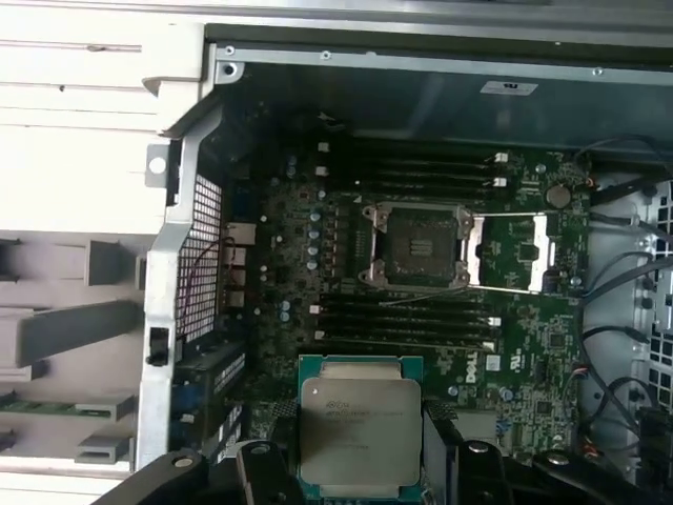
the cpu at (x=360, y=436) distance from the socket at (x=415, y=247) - 23 cm
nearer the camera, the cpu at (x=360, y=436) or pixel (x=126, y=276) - the cpu at (x=360, y=436)
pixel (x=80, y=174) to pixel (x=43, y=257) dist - 8 cm
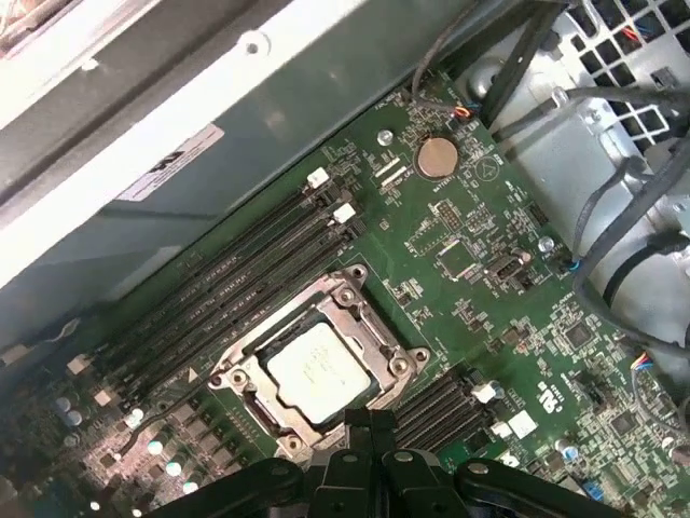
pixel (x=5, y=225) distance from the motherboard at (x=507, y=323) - 22 cm
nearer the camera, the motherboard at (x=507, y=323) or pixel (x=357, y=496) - pixel (x=357, y=496)
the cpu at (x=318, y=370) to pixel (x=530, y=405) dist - 12 cm
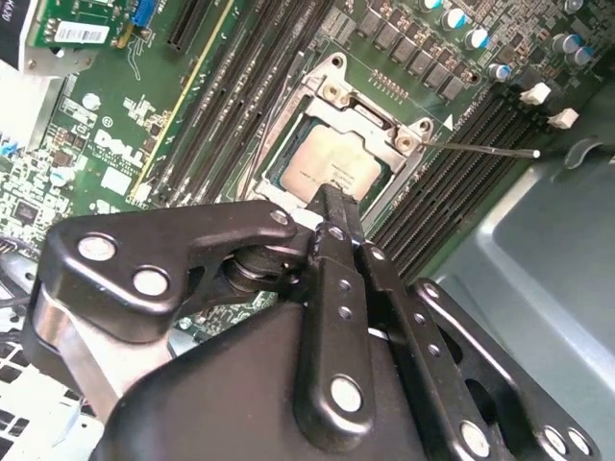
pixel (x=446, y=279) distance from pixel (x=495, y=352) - 13 cm
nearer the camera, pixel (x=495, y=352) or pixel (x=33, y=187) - pixel (x=495, y=352)
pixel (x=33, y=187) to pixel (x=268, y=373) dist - 21 cm
